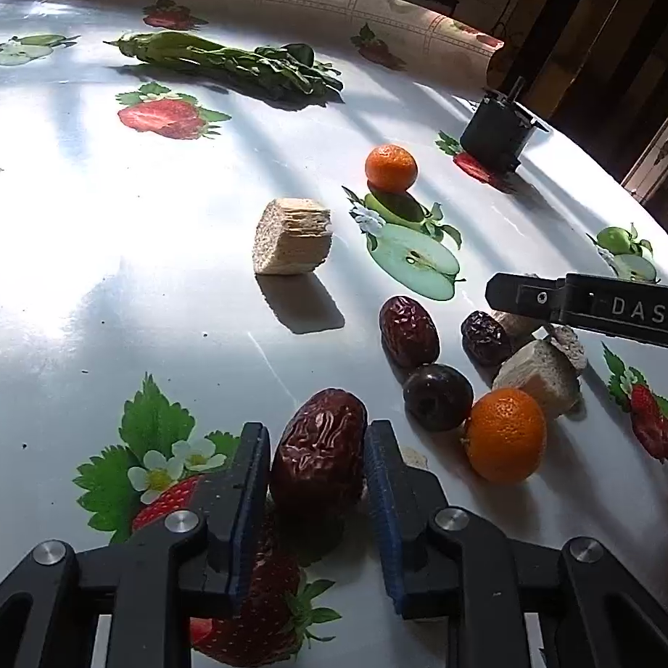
Operator: To make the centring error on the dark plum at x=436, y=396 worse, should the camera be rotated right or left?
Robot: Left.
Operator: Looking at a transparency of this image from the side where it reads correctly, is the dark plum at x=436, y=396 to the left or right?
Robot: Right.
Operator: Would the beige block at x=291, y=244 need a longer hook than the wrinkled red date at x=319, y=451 to pull it in to the camera?
Robot: Yes.
Operator: If a ripple spread out evenly in all directions from the camera, which object would it pass second, the wrinkled red date at x=319, y=451 or the beige block at x=291, y=244?
Robot: The beige block.
